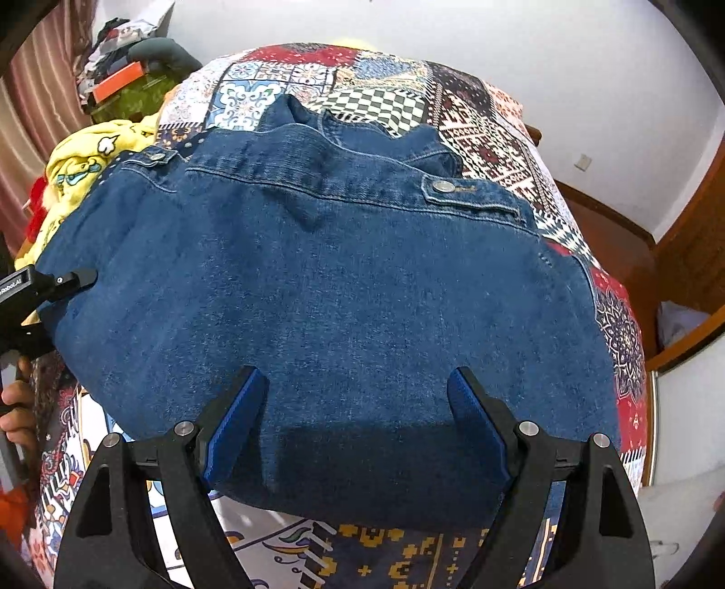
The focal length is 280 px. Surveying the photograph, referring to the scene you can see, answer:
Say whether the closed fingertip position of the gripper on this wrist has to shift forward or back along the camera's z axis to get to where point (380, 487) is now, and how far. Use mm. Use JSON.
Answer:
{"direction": "back", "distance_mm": 37}

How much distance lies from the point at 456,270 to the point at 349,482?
0.393 feet

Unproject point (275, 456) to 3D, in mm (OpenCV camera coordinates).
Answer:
(-31, 62, 95)

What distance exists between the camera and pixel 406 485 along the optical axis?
0.304ft

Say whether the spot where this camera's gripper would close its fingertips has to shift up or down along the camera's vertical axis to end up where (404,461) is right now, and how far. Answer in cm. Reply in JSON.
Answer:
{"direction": "down", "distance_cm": 2.9}

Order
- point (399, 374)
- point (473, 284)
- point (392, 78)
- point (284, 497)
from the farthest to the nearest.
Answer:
point (392, 78) → point (473, 284) → point (399, 374) → point (284, 497)

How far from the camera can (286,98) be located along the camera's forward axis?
0.217 meters

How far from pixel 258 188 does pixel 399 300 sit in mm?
108

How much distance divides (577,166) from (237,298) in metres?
1.682

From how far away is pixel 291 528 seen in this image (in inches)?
3.73

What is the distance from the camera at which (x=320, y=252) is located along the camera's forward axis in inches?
5.83

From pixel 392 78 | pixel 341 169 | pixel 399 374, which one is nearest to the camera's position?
pixel 399 374

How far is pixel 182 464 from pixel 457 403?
0.096m

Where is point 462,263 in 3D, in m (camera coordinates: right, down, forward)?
(0.063, -0.021, 0.151)

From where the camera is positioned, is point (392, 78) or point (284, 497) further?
point (392, 78)

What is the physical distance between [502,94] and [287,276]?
0.690 meters

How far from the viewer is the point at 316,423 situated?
4.08 inches

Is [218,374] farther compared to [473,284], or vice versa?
[473,284]

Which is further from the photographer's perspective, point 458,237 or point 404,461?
point 458,237

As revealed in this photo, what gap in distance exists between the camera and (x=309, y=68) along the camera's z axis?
390mm

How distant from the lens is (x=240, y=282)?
0.425ft

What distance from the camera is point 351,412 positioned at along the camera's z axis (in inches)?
4.23

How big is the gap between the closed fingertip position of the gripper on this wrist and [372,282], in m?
0.048

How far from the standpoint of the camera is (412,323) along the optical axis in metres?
0.132

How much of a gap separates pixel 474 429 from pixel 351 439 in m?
0.048

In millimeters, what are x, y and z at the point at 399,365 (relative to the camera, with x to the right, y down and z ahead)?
(20, 29, 121)

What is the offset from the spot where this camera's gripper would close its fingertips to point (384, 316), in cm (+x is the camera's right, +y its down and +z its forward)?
(1.3, -2.9, 0.4)
